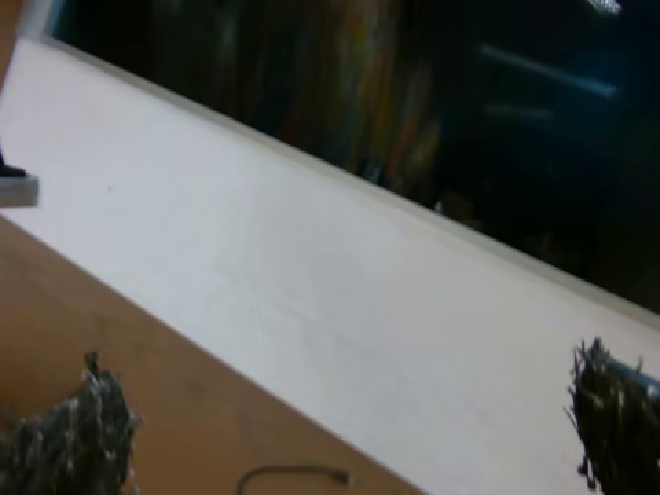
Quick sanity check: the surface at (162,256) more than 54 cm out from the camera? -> Yes
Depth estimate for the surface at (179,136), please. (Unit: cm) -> 79.5 cm
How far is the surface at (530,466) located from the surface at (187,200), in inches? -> 26.8 in
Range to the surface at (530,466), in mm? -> 615 mm
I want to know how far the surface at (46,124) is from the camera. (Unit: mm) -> 890 mm
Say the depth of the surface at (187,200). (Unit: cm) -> 78.9 cm
